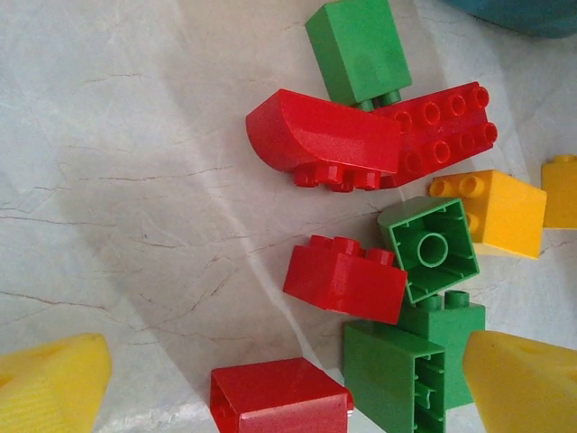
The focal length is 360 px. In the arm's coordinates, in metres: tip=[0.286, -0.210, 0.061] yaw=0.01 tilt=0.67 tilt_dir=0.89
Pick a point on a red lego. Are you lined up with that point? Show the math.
Red lego: at (287, 396)
Going straight down, the gripper lands at: (233, 318)
Gap right in the image ~ 0.009 m
Gap up in the image ~ -0.020 m
Image right, in the arm's axes = (cos(yaw), sin(yaw)) = (cos(0.01), sin(0.01)) = (1.000, 0.010)
Image up, in the arm's axes = (-sin(yaw), cos(yaw)) = (-0.010, 1.000)
Move = gap right * image right + gap up * image up = 0.009 * (1.000, 0.010) + (-0.020) * (-0.010, 1.000) = (0.009, -0.020) m
New position = tip + move = (0.286, -0.210) + (0.009, -0.020) = (0.295, -0.230) m
Length of the move = sqrt(0.009**2 + (-0.020)**2) = 0.022 m
Lined up (within 0.02 m)? 0.022 >= 0.02, so no
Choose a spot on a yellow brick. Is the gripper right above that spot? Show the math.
Yellow brick: at (560, 173)
Going straight down, the gripper lands at: (233, 318)
Gap right in the image ~ 0.190 m
Gap up in the image ~ 0.064 m
Image right, in the arm's axes = (cos(yaw), sin(yaw)) = (cos(0.01), sin(0.01)) = (1.000, 0.010)
Image up, in the arm's axes = (-sin(yaw), cos(yaw)) = (-0.010, 1.000)
Move = gap right * image right + gap up * image up = 0.190 * (1.000, 0.010) + 0.064 * (-0.010, 1.000) = (0.189, 0.066) m
New position = tip + move = (0.286, -0.210) + (0.189, 0.066) = (0.475, -0.144) m
Length of the move = sqrt(0.189**2 + 0.066**2) = 0.200 m
Lined up (within 0.02 m)? 0.200 >= 0.02, so no
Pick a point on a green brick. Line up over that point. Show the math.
Green brick: at (353, 36)
Going straight down, the gripper lands at: (233, 318)
Gap right in the image ~ 0.041 m
Gap up in the image ~ 0.107 m
Image right, in the arm's axes = (cos(yaw), sin(yaw)) = (cos(0.01), sin(0.01)) = (1.000, 0.010)
Image up, in the arm's axes = (-sin(yaw), cos(yaw)) = (-0.010, 1.000)
Move = gap right * image right + gap up * image up = 0.041 * (1.000, 0.010) + 0.107 * (-0.010, 1.000) = (0.040, 0.107) m
New position = tip + move = (0.286, -0.210) + (0.040, 0.107) = (0.326, -0.103) m
Length of the move = sqrt(0.040**2 + 0.107**2) = 0.114 m
Lined up already (within 0.02 m)? 0.114 >= 0.02, so no
